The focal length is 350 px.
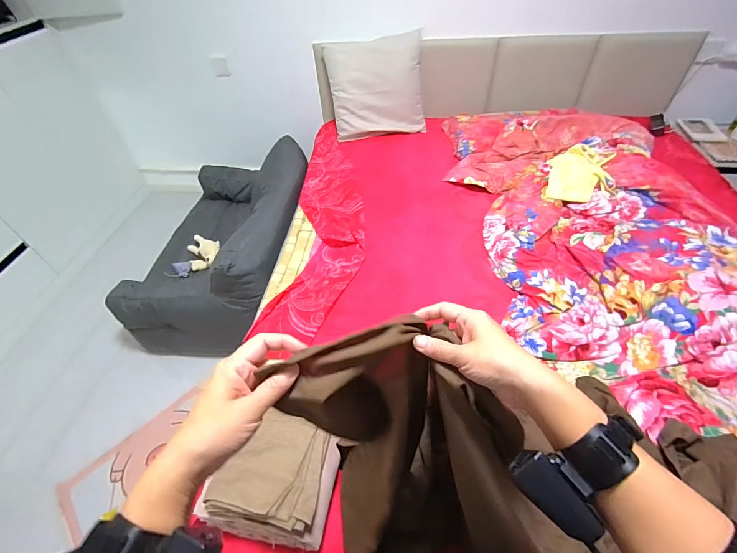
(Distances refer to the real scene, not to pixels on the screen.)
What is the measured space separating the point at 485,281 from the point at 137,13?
2.172 meters

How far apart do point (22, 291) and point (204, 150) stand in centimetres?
132.7

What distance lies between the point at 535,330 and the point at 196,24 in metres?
2.382

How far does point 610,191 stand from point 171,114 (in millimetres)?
2434

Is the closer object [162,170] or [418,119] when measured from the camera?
[418,119]

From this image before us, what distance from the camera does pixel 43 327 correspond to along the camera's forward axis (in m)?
1.770

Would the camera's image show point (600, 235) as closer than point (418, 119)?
Yes

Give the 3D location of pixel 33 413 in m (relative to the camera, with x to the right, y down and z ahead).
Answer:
(-1.628, 0.664, 1.701)

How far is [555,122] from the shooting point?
1.532 meters

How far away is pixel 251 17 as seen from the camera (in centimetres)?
211.0

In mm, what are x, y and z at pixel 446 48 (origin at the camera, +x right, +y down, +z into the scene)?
(365, -1066, 1636)

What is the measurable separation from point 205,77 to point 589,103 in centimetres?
222.6

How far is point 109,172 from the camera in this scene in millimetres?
2053

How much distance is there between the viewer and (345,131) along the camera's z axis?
1.765 meters

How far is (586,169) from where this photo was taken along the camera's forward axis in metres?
1.314

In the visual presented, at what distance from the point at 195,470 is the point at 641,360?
3.395 feet

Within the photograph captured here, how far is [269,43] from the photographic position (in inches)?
88.40

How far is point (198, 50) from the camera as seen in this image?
211.4cm

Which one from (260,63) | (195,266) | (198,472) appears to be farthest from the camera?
(260,63)

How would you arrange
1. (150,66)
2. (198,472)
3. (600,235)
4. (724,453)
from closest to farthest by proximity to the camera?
(198,472), (724,453), (600,235), (150,66)

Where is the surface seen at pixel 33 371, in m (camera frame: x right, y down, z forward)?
(-1.648, 0.467, 1.722)

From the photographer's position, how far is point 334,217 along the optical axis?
1.376 metres

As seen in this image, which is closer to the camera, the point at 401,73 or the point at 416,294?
the point at 416,294
